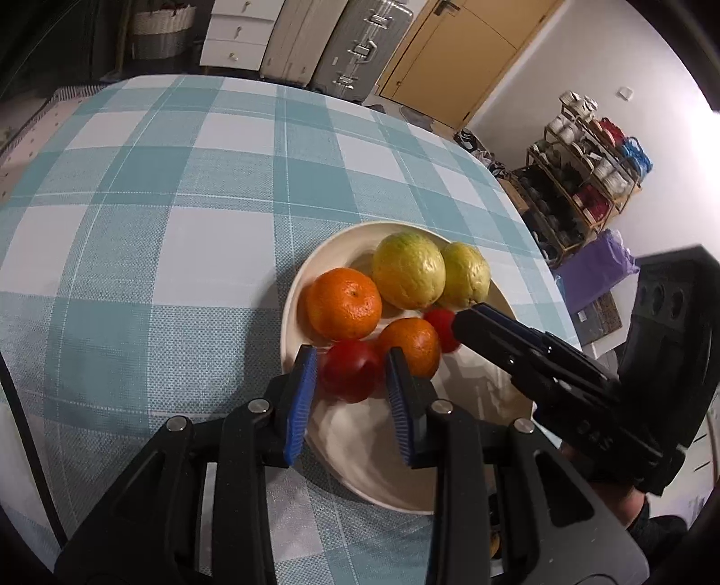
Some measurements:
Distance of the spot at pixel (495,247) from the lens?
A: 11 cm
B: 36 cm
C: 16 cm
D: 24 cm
B
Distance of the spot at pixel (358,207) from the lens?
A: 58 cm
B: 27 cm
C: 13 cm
B
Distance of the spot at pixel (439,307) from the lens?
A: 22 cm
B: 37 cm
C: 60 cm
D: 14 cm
A
